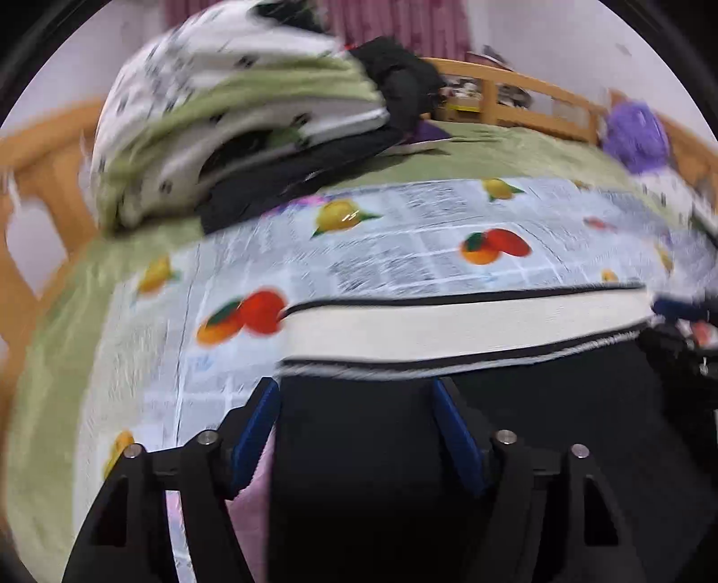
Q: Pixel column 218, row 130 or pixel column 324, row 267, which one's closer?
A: Pixel column 324, row 267.
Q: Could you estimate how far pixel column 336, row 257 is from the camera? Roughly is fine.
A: Roughly 26 cm.
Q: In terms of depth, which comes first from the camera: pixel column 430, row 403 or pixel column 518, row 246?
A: Pixel column 430, row 403.
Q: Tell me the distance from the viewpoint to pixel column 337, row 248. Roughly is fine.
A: Roughly 27 cm.
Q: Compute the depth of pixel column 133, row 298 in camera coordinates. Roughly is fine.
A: Roughly 27 cm.
